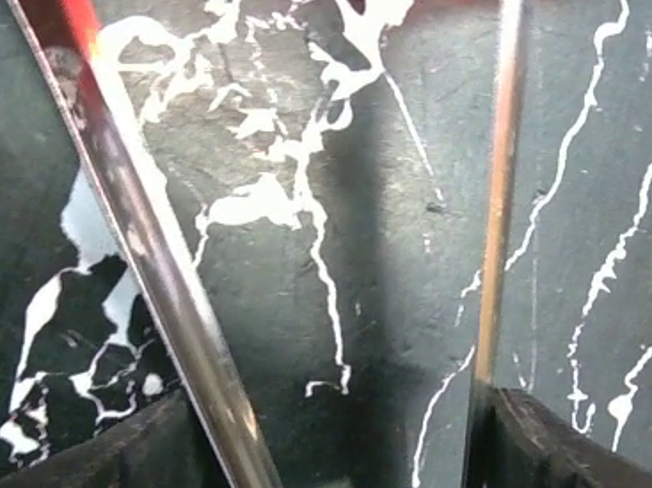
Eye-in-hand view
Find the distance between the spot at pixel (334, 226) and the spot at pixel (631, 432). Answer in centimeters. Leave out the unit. 10.3
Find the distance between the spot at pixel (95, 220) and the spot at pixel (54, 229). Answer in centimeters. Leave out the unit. 0.8
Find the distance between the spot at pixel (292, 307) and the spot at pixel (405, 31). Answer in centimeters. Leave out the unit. 6.7
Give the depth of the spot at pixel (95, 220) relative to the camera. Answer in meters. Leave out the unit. 0.146
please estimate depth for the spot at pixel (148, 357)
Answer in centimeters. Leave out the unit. 15.0
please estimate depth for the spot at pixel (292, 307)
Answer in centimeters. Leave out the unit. 15.7
